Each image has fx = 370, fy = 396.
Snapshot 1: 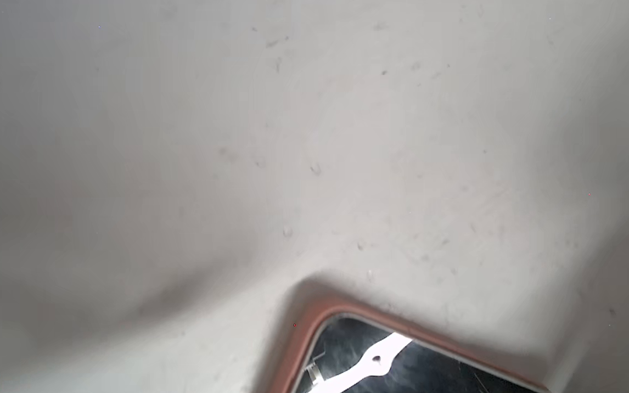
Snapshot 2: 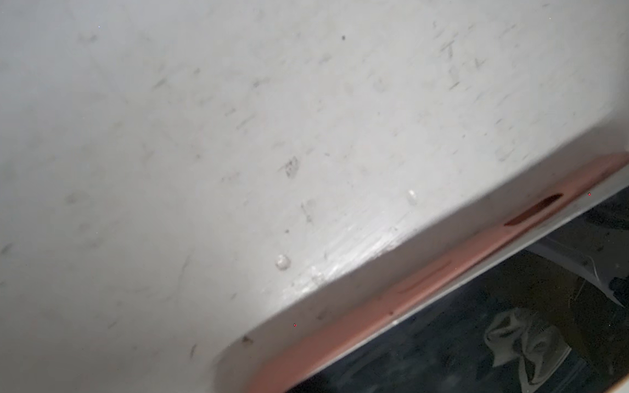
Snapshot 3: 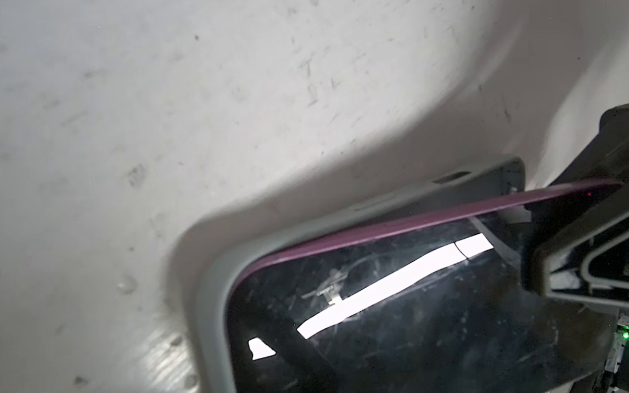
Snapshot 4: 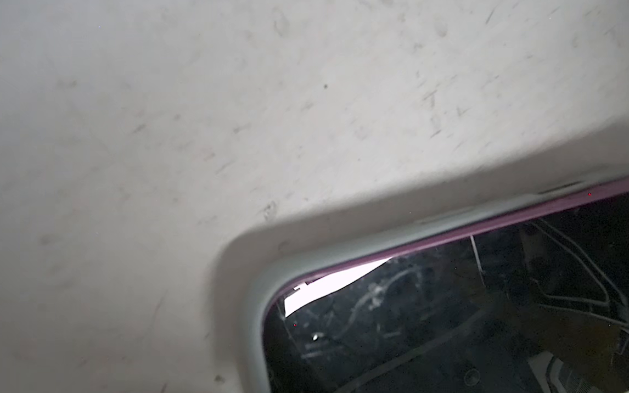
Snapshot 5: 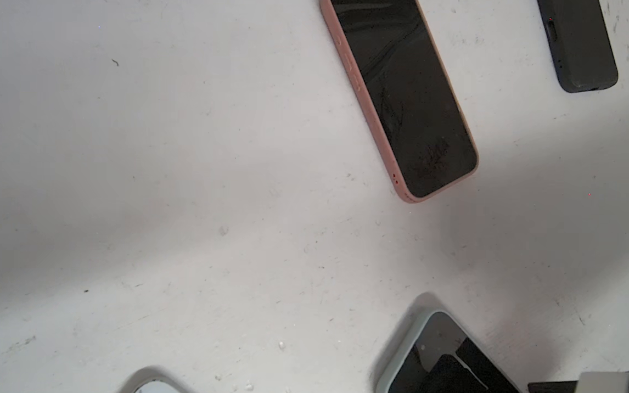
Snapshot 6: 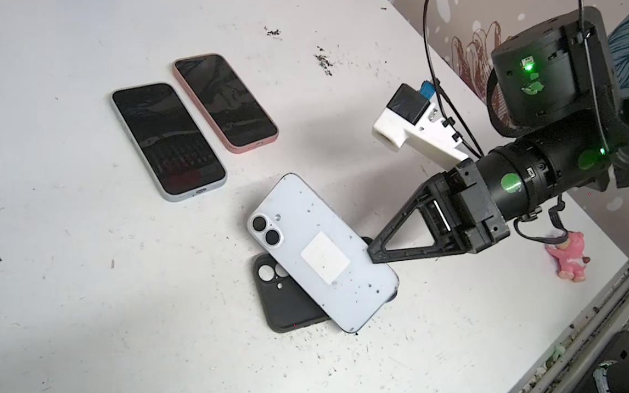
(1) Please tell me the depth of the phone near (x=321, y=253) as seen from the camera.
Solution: 0.357m
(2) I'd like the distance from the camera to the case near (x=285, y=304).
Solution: 0.347m
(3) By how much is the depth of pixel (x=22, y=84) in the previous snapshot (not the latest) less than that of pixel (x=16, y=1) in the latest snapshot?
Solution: 0.275m
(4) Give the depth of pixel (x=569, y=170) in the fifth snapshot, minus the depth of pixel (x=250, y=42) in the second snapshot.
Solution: 0.263m
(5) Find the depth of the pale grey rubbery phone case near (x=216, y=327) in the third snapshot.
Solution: 0.082m
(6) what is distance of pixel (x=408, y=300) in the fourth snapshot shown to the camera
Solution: 0.091m
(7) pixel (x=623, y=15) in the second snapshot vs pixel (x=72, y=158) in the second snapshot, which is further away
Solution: Pixel (x=623, y=15) in the second snapshot
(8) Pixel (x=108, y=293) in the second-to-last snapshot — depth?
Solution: 0.177m
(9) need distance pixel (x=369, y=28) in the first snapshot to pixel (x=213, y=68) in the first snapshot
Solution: 0.059m
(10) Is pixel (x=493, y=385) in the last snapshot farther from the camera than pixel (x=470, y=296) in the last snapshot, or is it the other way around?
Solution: Pixel (x=470, y=296) in the last snapshot
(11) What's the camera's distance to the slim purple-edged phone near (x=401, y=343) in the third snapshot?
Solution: 0.112m
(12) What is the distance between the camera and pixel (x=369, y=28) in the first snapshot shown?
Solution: 0.143m
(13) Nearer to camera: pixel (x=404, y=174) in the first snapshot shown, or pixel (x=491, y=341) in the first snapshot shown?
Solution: Pixel (x=404, y=174) in the first snapshot shown
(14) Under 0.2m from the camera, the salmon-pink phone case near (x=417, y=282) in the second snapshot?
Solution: Yes
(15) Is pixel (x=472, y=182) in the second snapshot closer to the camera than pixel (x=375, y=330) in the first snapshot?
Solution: Yes
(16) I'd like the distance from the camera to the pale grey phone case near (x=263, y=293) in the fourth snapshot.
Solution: 0.083m
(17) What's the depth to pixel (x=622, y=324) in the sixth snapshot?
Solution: 0.502m
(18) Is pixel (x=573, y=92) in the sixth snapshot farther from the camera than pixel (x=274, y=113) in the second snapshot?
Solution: Yes
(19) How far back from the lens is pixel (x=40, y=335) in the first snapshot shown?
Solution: 0.106m
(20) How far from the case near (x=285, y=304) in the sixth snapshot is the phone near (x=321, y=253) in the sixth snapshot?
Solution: 0.058m
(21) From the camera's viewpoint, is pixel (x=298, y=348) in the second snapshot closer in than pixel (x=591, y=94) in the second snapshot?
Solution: Yes
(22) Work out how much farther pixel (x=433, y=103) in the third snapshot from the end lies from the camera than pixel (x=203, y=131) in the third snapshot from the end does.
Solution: 0.021m
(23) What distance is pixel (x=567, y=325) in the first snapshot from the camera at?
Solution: 0.196m
